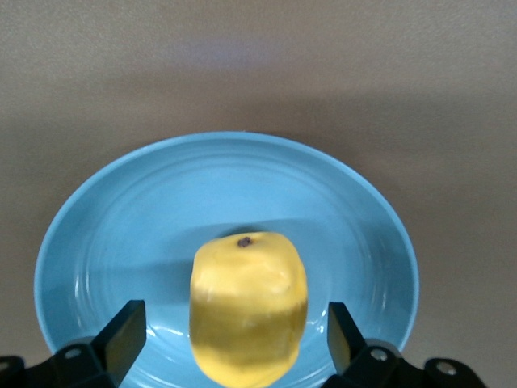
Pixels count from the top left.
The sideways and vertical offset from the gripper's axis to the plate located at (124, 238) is 6.1 centimetres left and 3.7 centimetres up.
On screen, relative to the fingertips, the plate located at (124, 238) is higher.
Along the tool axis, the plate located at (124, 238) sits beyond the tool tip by 0.6 centimetres.
